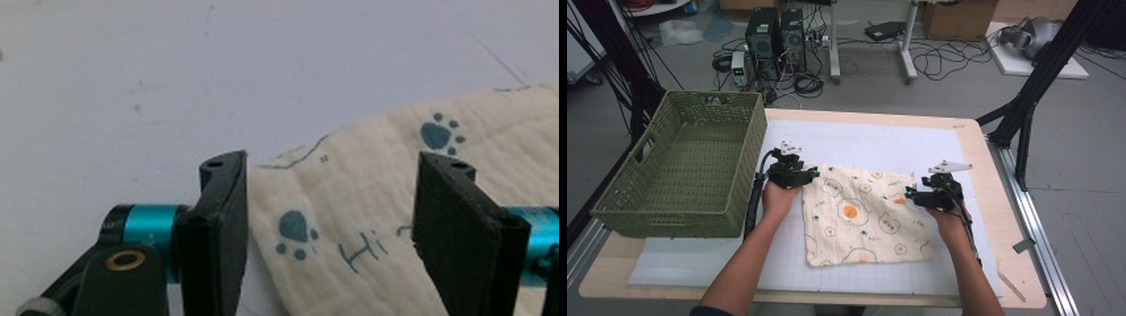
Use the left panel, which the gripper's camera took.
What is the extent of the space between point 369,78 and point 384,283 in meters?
0.097

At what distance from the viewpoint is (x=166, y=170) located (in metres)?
0.140

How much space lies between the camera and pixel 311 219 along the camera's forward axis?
114mm

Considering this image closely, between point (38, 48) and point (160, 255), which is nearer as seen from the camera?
point (160, 255)

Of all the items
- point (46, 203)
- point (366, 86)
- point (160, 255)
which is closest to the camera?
point (160, 255)

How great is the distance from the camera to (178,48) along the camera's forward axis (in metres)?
0.173

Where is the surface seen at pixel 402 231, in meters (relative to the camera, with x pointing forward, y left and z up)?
(0.113, -0.033, -0.020)

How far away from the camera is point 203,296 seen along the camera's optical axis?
0.072 meters

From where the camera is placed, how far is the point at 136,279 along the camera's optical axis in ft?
0.205

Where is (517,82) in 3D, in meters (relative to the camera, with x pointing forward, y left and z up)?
(0.180, -0.101, 0.032)

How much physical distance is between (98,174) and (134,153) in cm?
1.3

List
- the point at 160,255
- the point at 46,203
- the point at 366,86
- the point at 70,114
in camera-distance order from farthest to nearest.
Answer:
1. the point at 366,86
2. the point at 70,114
3. the point at 46,203
4. the point at 160,255

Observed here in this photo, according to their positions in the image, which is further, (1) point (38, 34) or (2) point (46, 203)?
(1) point (38, 34)

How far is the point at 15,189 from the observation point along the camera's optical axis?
13.2 centimetres

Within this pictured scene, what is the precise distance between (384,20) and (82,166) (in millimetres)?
140

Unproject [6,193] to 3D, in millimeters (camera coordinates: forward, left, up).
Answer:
(131, 82, -11)

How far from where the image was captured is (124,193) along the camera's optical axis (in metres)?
0.134

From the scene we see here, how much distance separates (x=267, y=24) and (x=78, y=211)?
0.354ft

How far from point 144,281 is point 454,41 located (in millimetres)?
177

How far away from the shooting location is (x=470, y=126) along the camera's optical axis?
16.1cm

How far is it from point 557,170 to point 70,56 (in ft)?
0.605

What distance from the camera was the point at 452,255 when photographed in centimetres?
8.1

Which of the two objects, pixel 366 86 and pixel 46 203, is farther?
pixel 366 86
